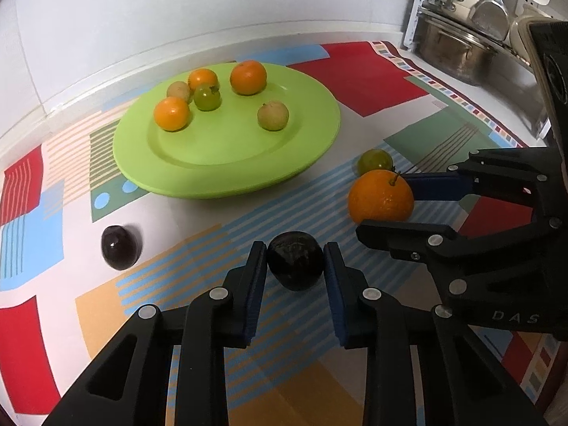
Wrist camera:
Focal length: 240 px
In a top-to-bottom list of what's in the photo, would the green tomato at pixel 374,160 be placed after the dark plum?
No.

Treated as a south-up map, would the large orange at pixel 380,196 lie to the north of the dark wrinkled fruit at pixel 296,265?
No.

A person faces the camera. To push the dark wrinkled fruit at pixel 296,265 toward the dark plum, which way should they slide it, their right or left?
Right.

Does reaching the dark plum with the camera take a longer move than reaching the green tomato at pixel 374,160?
No.

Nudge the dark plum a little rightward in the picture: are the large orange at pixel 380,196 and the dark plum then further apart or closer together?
Closer together.

